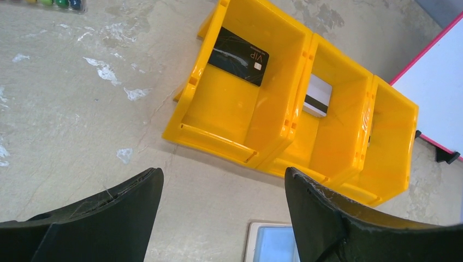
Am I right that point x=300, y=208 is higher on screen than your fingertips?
no
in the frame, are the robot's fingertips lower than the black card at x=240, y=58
yes
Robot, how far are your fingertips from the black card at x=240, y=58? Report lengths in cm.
21.5
